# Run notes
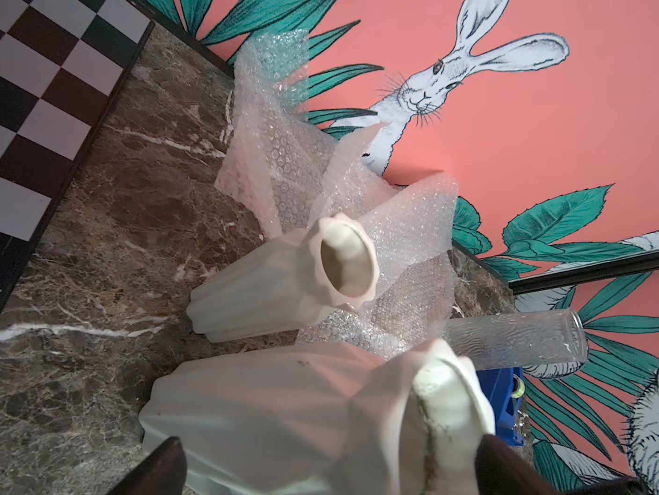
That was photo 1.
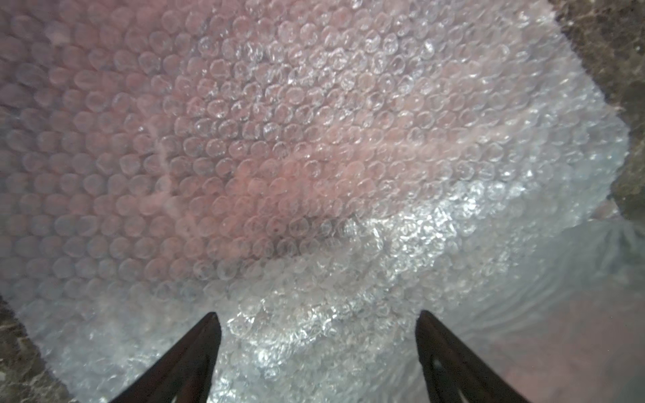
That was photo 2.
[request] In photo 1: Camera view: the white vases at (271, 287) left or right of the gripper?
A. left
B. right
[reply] A.
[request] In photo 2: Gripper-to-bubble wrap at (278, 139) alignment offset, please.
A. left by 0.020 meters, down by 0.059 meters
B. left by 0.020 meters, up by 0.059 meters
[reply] B.
